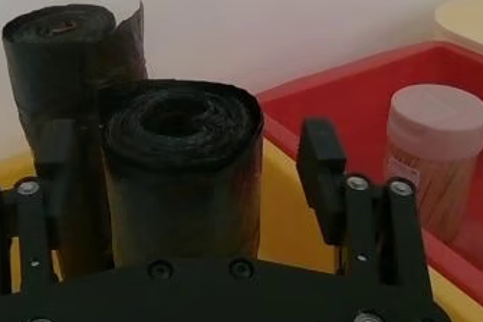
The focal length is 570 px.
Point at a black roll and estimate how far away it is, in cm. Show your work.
Position in the image: (178, 140)
Opposite edges: (107, 175), (260, 164)
Span in pixels = √((260 - 107)² + (175 - 164)²) = 153 px
Real span ≈ 4.3 cm
Depth = focal length × real span / span in pixels = 570 × 4.3 / 153 = 16.0 cm
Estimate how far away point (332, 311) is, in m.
0.10
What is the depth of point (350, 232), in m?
0.14
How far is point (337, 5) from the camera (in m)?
0.44
